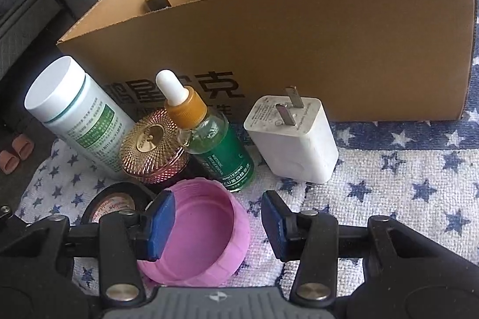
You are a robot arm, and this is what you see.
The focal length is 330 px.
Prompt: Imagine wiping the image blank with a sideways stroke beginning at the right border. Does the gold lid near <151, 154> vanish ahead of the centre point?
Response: no

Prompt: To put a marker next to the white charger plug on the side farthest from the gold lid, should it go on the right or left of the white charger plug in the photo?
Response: right

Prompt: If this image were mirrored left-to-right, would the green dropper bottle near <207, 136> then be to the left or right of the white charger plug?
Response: right

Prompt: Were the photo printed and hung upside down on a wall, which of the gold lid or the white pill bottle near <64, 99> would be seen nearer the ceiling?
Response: the gold lid

